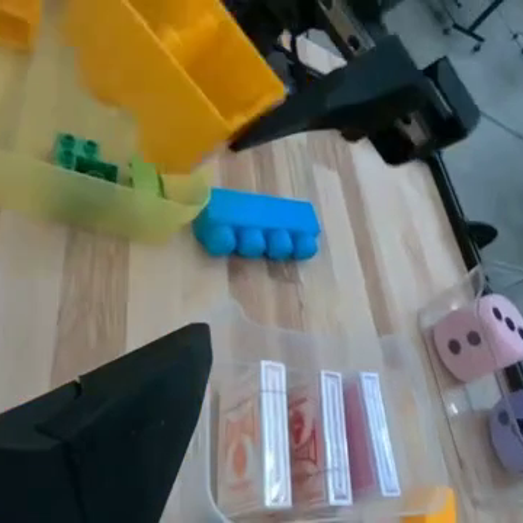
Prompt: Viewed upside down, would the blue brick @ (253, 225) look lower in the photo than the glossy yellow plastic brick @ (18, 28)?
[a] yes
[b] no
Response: [b] no

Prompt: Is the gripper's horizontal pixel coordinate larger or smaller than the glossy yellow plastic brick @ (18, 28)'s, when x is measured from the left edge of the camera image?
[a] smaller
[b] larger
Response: [b] larger

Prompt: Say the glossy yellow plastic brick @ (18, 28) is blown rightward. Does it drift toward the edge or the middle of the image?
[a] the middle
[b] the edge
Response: [a] the middle

